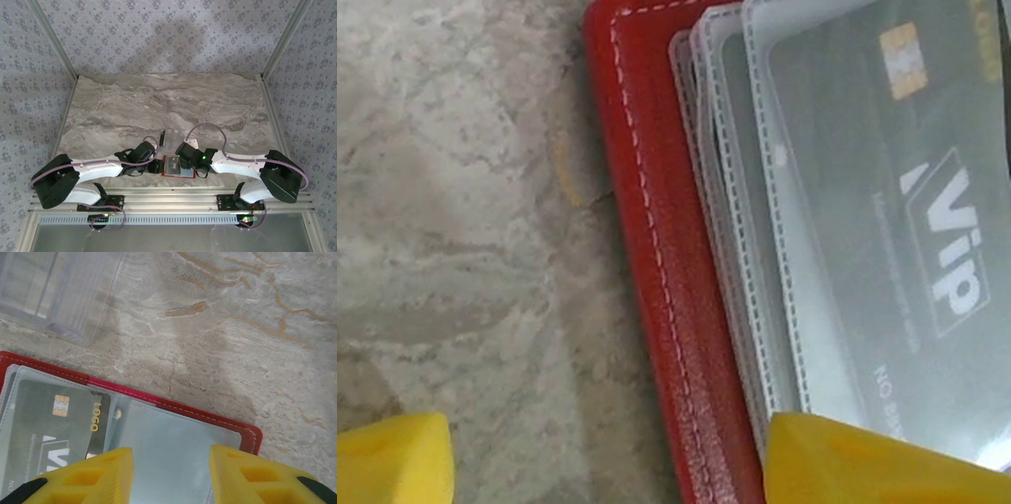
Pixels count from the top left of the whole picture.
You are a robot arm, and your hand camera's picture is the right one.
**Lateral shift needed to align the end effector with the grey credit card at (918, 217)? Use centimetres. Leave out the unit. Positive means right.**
+5.2

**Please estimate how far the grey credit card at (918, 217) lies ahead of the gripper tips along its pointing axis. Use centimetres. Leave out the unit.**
3.5

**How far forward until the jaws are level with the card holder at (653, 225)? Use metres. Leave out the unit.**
0.020

